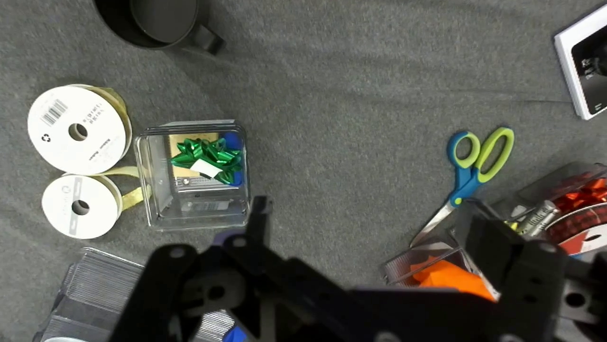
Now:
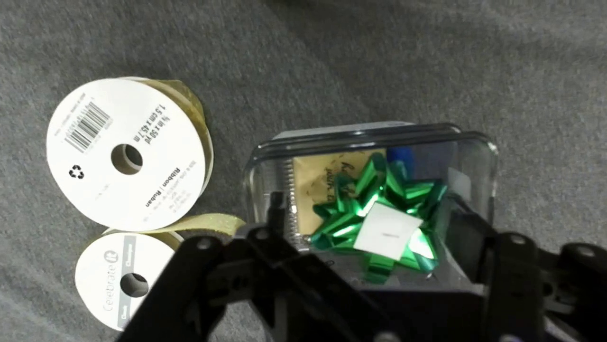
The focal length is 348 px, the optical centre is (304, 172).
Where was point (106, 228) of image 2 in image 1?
[64, 172]
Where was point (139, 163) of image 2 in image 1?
[85, 135]
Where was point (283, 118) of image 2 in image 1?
[174, 114]
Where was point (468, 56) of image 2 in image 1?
[276, 87]
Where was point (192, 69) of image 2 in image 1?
[119, 82]
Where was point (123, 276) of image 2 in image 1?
[73, 202]
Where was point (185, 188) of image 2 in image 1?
[113, 150]
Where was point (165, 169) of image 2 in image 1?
[101, 139]
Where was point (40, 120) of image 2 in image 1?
[21, 105]
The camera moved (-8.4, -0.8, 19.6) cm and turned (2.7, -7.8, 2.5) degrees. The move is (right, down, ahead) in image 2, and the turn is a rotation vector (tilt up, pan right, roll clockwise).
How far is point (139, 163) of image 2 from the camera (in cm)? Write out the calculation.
Same point in image 1: (85, 135)
Lens distortion: small
Corrected for the turn = (85, 135) rotated by (-2.7, 7.8, -2.5) degrees = (146, 161)
Disparity in x = 146 − 139 = 7 px, too small to triangulate
Estimated depth ≈ 22.7 cm
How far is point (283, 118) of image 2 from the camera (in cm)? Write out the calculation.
Same point in image 1: (174, 114)
Lens distortion: small
Corrected for the turn = (174, 114) rotated by (-2.7, 7.8, -2.5) degrees = (224, 137)
Disparity in x = 224 − 283 = -59 px
Pixels from centre = 224 − 304 = -80 px
Depth = (focal length × move right − pixels from centre × move ahead) / disparity = (348 × (-8.4) − (-80) × 19.6) / (-59) = (-2923.2 − (-1568)) / (-59) = -1355.2 / (-59) = 23.0 cm
